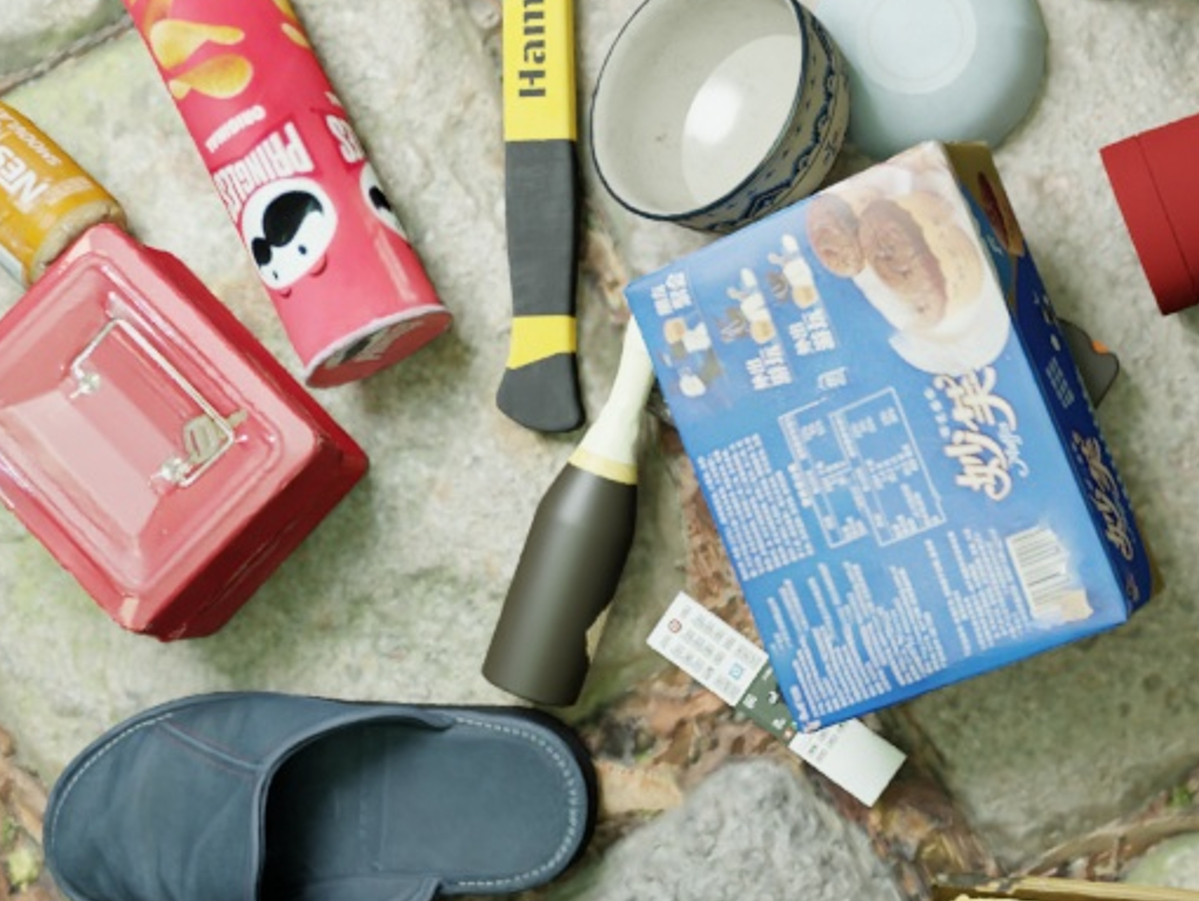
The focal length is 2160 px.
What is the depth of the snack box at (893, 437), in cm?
89.2
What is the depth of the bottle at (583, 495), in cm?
95.6
